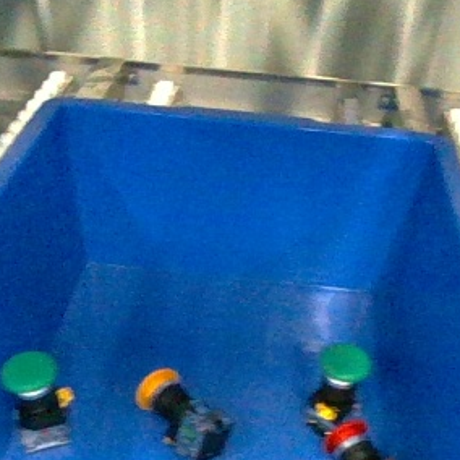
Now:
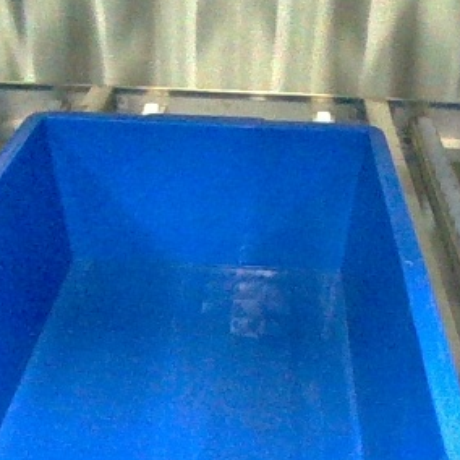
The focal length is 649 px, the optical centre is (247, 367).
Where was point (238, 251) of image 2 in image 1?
[273, 262]
